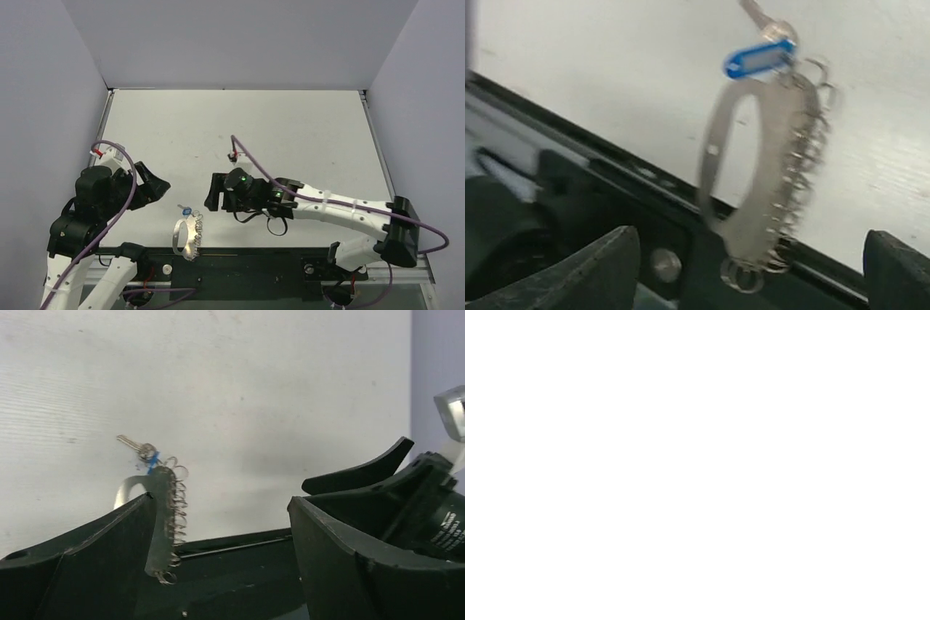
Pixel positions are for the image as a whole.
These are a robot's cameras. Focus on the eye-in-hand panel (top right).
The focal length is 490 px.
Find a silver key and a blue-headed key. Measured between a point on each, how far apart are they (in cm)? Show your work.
Silver key: at (752, 13), depth ≈ 33.6 cm
Blue-headed key: at (759, 59), depth ≈ 32.8 cm
Offset in the image plane ≈ 3.5 cm
Depth offset = 33.6 − 32.8 = 0.8 cm
Distance = √(offset in the image plane² + depth offset²) = √(3.5² + 0.8²) = 3.6 cm
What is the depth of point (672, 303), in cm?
42.7
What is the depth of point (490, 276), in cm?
32.5
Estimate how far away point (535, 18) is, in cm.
46.5
